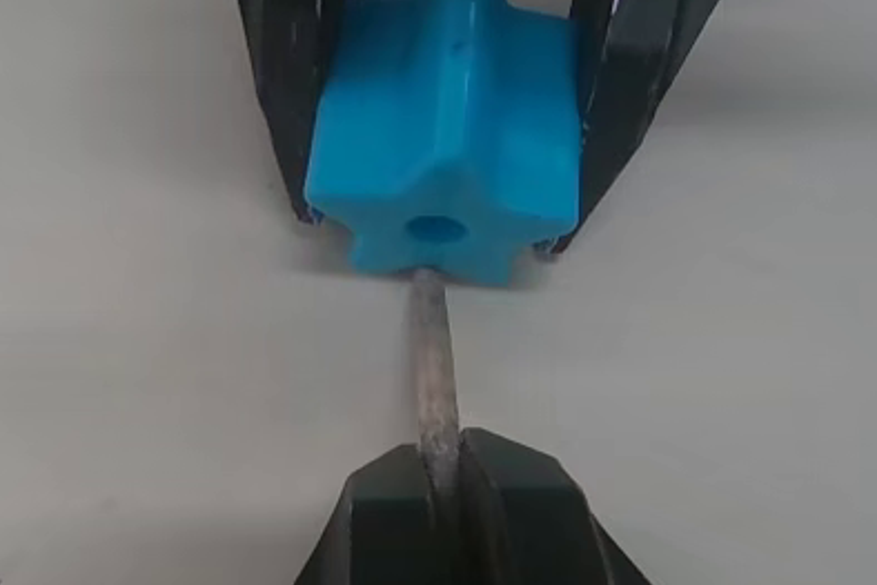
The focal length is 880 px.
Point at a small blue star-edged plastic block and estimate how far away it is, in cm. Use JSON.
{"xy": [446, 154], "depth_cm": 9.2}
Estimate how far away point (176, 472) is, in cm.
10.5
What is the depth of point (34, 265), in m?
0.116
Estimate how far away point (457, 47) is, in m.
0.095
